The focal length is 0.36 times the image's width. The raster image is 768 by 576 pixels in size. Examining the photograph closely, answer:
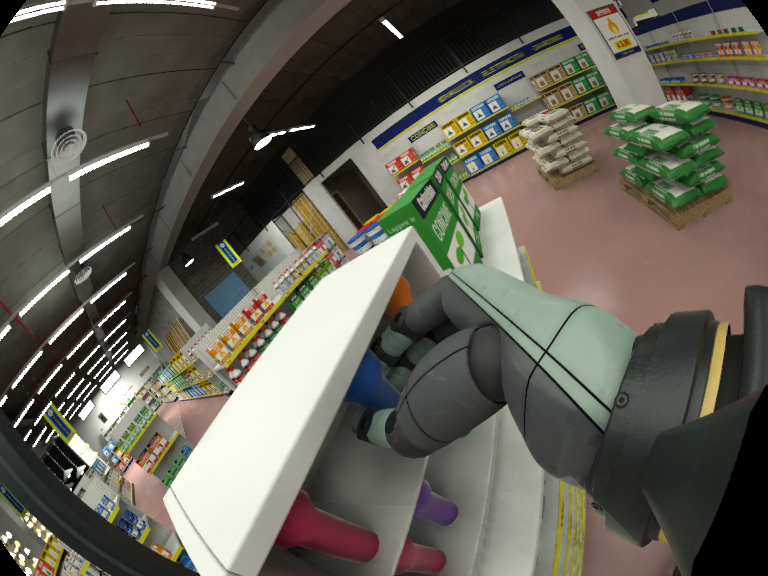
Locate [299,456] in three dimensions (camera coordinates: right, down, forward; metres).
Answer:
(-0.035, 0.069, 0.096)

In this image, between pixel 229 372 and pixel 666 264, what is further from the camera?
pixel 229 372

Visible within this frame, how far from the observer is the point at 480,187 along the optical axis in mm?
5925

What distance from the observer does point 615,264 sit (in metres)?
1.673

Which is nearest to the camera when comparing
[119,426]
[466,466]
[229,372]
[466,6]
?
[466,466]

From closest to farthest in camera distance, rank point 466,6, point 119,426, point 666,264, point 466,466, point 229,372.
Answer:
point 466,466
point 666,264
point 229,372
point 119,426
point 466,6

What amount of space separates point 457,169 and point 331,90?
605.2 cm

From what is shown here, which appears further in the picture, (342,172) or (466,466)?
(342,172)

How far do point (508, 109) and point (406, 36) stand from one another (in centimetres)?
506.8

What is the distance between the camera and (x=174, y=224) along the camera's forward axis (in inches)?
264.61

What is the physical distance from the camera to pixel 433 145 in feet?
23.856

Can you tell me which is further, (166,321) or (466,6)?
(166,321)

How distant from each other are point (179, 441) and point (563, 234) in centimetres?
658.9

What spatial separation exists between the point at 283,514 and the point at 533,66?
345.49 inches

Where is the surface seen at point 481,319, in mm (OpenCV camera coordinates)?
(37, 12, 100)

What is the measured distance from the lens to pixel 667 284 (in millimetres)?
1172

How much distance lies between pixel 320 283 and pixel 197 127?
276.58 inches

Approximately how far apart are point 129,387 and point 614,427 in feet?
80.588

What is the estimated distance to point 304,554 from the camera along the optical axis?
0.452ft

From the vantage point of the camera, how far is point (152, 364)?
1577.8 centimetres

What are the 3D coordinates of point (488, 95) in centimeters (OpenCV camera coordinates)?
(285.9, -526.6, 592.0)

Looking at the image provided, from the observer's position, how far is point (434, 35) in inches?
268.72

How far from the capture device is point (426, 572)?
14.3 centimetres
